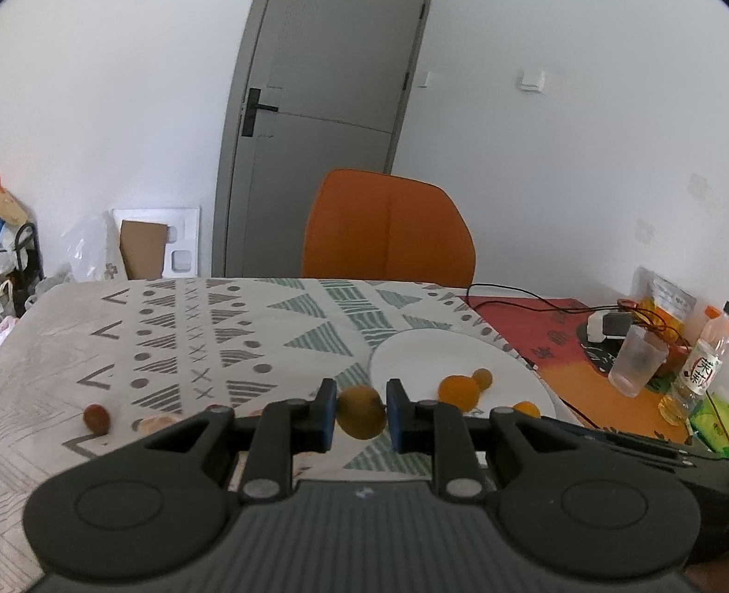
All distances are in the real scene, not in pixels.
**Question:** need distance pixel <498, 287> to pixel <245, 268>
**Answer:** 133.2 cm

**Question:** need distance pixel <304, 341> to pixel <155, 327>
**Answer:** 18.2 cm

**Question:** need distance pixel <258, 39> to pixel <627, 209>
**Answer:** 158.0 cm

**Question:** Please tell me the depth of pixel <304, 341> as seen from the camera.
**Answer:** 39.7 cm

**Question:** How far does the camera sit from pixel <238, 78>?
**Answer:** 126.1 cm

